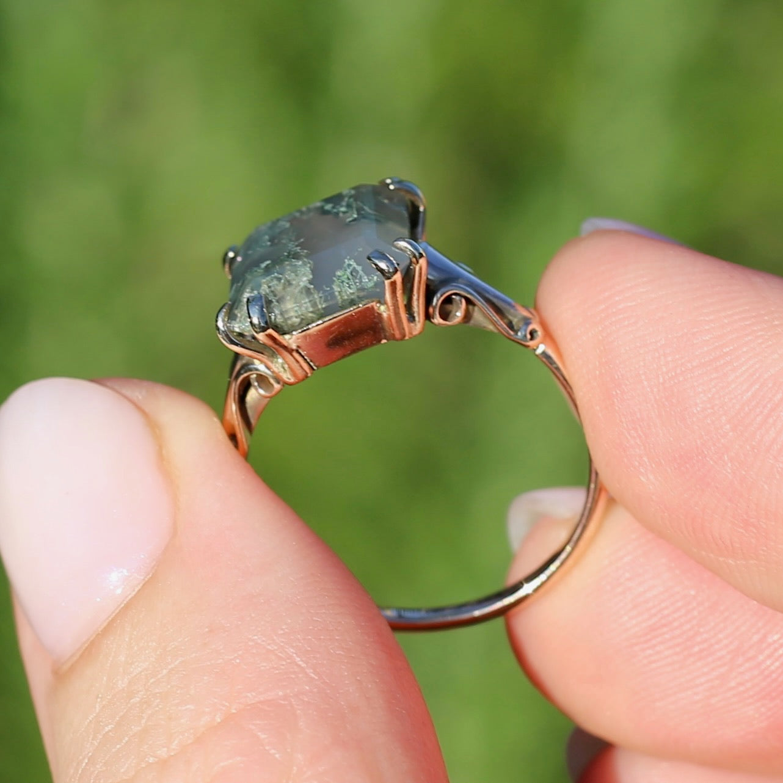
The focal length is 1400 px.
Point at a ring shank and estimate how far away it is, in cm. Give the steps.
Position in the image: (449, 615)
Edges: (229, 383), (568, 562)
Size in the image = √((568 − 229)² + (562 − 383)²) = 383 px
Actual size ≈ 2.1 cm
Depth = focal length × actual size ÷ size in the image = 1400 × 2.1 ÷ 383 = 7.7 cm
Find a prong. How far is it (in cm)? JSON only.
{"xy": [415, 285], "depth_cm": 6.5}
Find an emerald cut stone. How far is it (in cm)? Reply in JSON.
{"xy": [318, 258], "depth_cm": 6.4}
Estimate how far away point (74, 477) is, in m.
0.06
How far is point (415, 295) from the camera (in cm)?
6.5
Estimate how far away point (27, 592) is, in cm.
6.4
